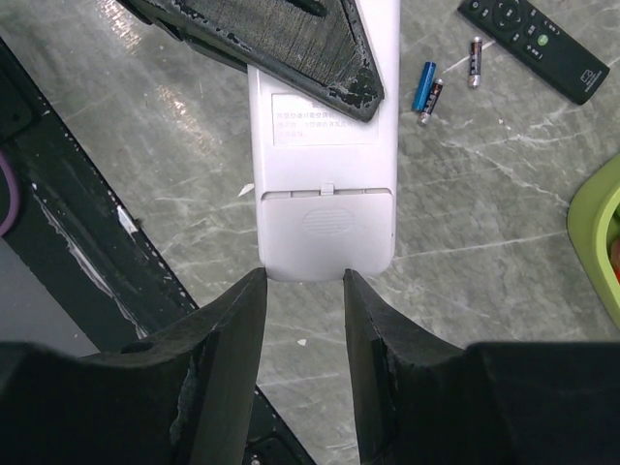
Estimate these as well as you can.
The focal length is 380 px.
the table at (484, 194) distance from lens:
0.386 metres
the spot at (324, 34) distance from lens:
0.121 metres
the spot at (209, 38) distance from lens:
0.117 metres
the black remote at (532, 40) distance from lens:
0.338 metres
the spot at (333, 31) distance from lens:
0.121 metres
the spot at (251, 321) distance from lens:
0.116 metres
